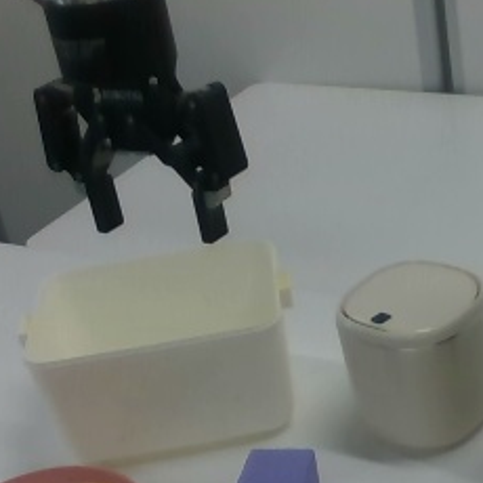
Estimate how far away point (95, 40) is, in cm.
77.7
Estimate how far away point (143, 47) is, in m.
0.788
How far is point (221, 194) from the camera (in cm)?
83.8
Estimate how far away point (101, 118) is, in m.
0.825
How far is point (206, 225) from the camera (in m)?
0.840
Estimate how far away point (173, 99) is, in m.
0.809
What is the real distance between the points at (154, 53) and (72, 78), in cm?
5.4
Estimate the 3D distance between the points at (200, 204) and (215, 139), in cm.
5.0
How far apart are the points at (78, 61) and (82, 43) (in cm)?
1.3
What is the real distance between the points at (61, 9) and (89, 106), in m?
0.067
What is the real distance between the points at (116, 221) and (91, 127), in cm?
8.4
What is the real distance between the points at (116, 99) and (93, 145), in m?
0.039
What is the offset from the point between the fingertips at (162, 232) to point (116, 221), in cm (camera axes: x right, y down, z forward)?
-3.7, -1.0, 2.1
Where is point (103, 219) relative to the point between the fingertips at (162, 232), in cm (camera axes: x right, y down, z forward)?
-4.3, -1.0, 1.0
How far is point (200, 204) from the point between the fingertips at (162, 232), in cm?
5.6
